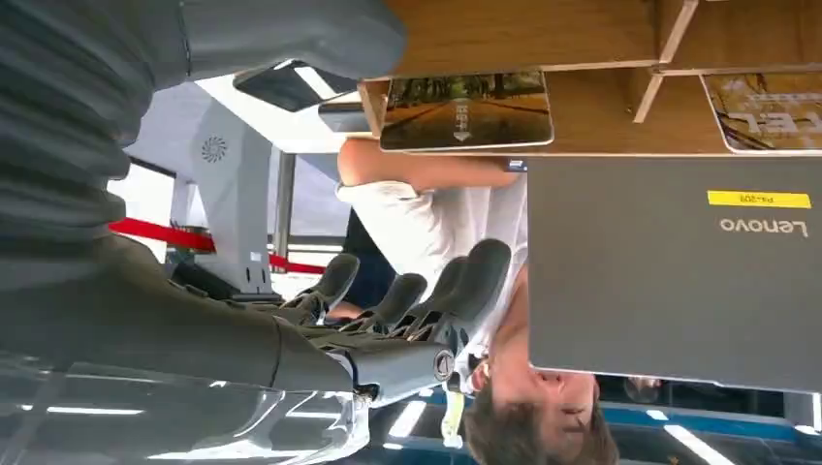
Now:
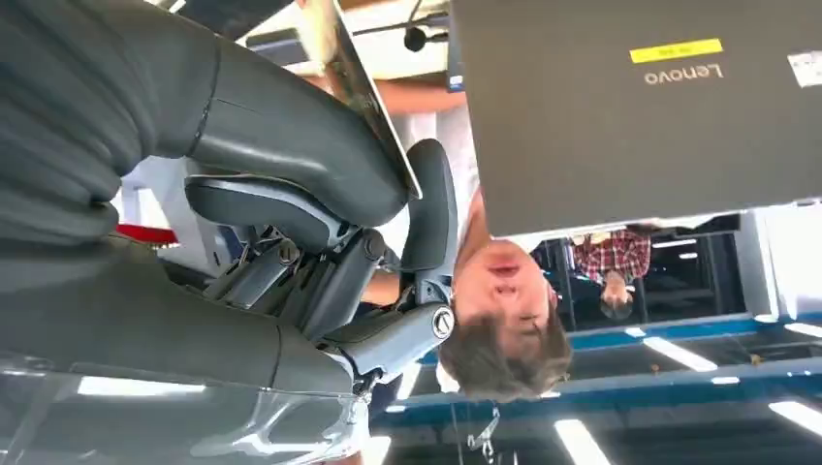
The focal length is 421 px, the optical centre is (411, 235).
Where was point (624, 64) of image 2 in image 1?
[700, 203]
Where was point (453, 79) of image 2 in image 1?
[513, 162]
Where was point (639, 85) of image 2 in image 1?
[712, 228]
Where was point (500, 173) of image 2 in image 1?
[552, 298]
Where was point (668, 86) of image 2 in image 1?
[745, 235]
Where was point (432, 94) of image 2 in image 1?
[490, 171]
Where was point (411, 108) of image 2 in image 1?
[467, 181]
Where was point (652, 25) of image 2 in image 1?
[735, 167]
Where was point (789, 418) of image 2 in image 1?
out of view
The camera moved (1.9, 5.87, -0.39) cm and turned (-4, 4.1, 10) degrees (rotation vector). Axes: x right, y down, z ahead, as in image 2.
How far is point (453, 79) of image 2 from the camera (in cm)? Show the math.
Match in image 1: (513, 162)
Lens distortion: small
Corrected for the turn = (513, 162) rotated by (4, -4.1, -10) degrees = (466, 119)
Shift in y = 119 - 79 = 40 px
Pixels from centre = 119 - 235 = -116 px
Depth = (focal length * move down - pixels from centre * move ahead) / shift = (421 * 5.87 - (-116) * (-0.39)) / 40 = (2471.27 - 45.24) / 40 = 2426.03 / 40 = 60.7 cm
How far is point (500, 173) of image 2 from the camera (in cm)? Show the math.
Match in image 1: (552, 298)
Lens distortion: small
Corrected for the turn = (552, 298) rotated by (4, -4.1, -10) degrees = (525, 245)
Shift in y = 245 - 173 = 72 px
Pixels from centre = 245 - 235 = 10 px
Depth = (focal length * move down - pixels from centre * move ahead) / shift = (421 * 5.87 - 10 * (-0.39)) / 72 = (2471.27 - (-3.9)) / 72 = 2475.17 / 72 = 34.4 cm
